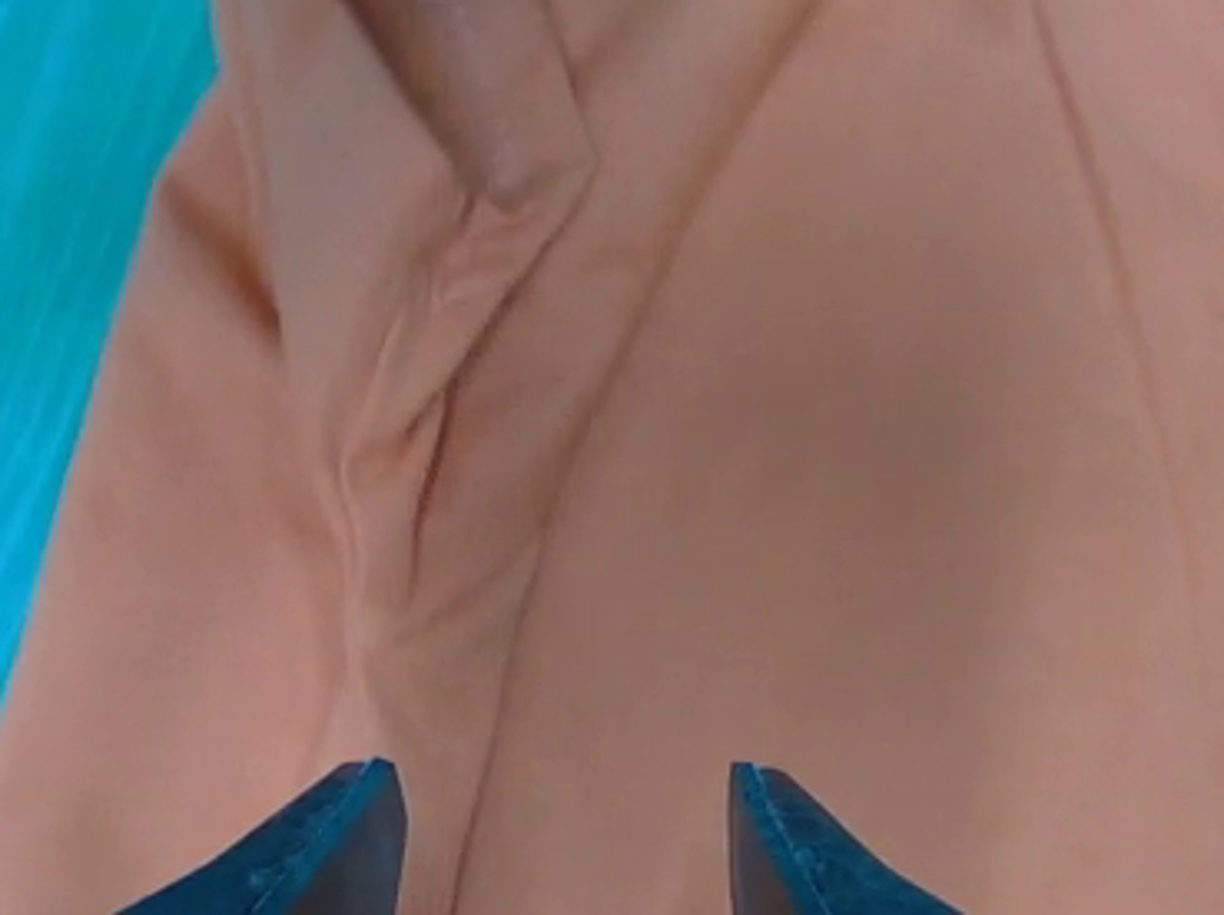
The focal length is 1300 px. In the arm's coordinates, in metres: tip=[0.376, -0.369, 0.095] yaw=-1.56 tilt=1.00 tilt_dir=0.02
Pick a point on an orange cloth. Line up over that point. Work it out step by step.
Orange cloth: pixel (990, 333)
Spot straight below the gripper: (582, 789)
Error right in the image: about 0.070 m
Error up in the image: about 0.078 m
Image right, in the arm's axes = (cos(yaw), sin(yaw)) = (cos(-1.56), sin(-1.56)) = (0.011, -1.000)
Image up, in the arm's axes = (-sin(yaw), cos(yaw)) = (1.000, 0.011)
Move = error right * image right + error up * image up = 0.070 * (0.011, -1.000) + 0.078 * (1.000, 0.011) = (0.079, -0.069) m
New position = tip + move = (0.376, -0.369) + (0.079, -0.069) = (0.455, -0.438) m
Distance to move = sqrt(0.079^2 + (-0.069)^2) = 0.105 m
Already lined up (within 0.02 m)? 0.105 >= 0.02, so no
